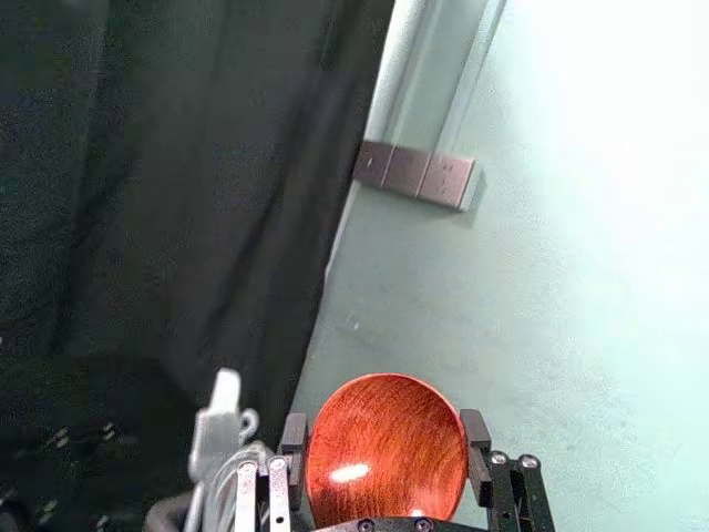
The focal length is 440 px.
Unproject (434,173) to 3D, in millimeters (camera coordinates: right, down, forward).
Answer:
(148, -171, 794)

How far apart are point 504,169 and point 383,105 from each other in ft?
0.977

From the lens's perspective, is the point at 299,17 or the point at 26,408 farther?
the point at 299,17

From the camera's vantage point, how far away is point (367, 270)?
0.926 meters

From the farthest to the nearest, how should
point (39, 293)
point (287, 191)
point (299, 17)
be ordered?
1. point (287, 191)
2. point (299, 17)
3. point (39, 293)

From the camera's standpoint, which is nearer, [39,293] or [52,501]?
[52,501]

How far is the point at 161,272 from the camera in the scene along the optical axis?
828 mm

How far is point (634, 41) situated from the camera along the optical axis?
643mm

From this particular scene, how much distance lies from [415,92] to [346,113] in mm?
147

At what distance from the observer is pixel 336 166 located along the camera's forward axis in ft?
3.037

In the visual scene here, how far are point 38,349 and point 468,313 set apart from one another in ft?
2.441

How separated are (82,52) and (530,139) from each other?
70.7 cm

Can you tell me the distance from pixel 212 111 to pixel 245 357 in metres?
0.522

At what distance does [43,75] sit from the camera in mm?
610

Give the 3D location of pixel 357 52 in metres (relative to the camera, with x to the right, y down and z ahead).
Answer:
(0.007, -0.428, 0.866)

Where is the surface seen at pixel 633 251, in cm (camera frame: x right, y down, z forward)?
(40.5, -2.4, 62.8)

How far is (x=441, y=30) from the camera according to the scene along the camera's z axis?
2.779 ft

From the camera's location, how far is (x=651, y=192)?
0.618m

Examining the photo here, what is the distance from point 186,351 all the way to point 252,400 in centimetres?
19.3

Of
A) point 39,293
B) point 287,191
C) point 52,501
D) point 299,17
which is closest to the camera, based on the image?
point 52,501

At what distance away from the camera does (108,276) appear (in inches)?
30.52

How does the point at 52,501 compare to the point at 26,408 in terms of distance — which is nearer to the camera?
the point at 52,501

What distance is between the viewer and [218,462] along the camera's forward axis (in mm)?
306
